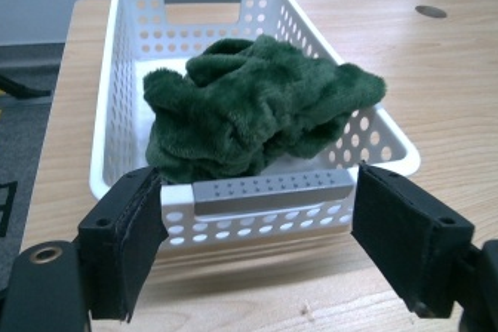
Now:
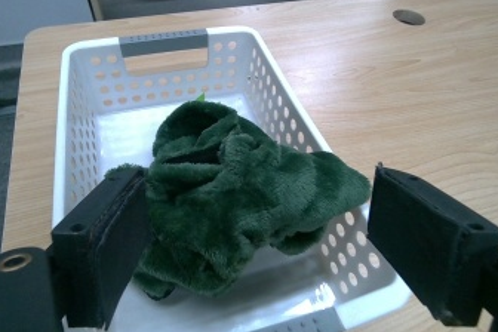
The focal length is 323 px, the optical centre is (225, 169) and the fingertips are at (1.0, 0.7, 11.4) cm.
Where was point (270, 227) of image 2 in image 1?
[291, 102]
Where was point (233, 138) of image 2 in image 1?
[262, 36]
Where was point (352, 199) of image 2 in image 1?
[367, 91]
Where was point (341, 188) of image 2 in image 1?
[358, 79]
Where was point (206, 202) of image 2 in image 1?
[235, 79]
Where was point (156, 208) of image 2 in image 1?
[189, 88]
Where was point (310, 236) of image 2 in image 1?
[326, 132]
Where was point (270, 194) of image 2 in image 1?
[293, 69]
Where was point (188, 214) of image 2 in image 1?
[219, 88]
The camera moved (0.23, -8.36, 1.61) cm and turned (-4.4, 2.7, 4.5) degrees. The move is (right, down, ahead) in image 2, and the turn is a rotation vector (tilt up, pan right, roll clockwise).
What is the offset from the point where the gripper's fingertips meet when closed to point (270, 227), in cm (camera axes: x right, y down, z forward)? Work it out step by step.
In image 1: (291, 102)
Lens distortion: small
Without the rotation = (291, 102) rotated by (4.4, -2.7, -4.5) degrees = (270, 72)
Disparity in y = 72 - 227 = -155 px
Pixels from centre = 72 - 169 = -97 px
Depth = (focal length × move down - pixels from centre × move ahead) / disparity = (323 × (-8.36) - (-97) × 1.61) / (-155) = (-2700.28 - (-156.17)) / (-155) = -2544.11 / (-155) = 16.4 cm
Right of the camera = (x - centre x) × depth / focal length = (270 - 225) × 16.4 / 323 = 2.3 cm
Down from the camera = (y - centre y) × depth / focal length = (227 - 169) × 16.4 / 323 = 2.9 cm
From the fingertips = (right, down, depth) - fingertips = (2.3, 2.9, 16.4) - (1.0, 0.7, 11.4) = (1.3, 2.2, 5.0) cm
Is that point where the fingertips would close? no
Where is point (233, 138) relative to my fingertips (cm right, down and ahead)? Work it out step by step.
In image 1: (262, 36)
Lens distortion: small
Without the rotation = (262, 36) rotated by (4.4, -2.7, -4.5) degrees = (236, 5)
Disparity in y = 5 - 138 = -133 px
Pixels from centre = 5 - 169 = -164 px
Depth = (focal length × move down - pixels from centre × move ahead) / disparity = (323 × (-8.36) - (-164) × 1.61) / (-133) = (-2700.28 - (-264.04)) / (-133) = -2436.24 / (-133) = 18.3 cm
Right of the camera = (x - centre x) × depth / focal length = (233 - 225) × 18.3 / 323 = 0.5 cm
Down from the camera = (y - centre y) × depth / focal length = (138 - 169) × 18.3 / 323 = -1.8 cm
From the fingertips = (right, down, depth) - fingertips = (0.5, -1.8, 18.3) - (1.0, 0.7, 11.4) = (-0.5, -2.5, 6.9) cm
Is that point where the fingertips would close? no
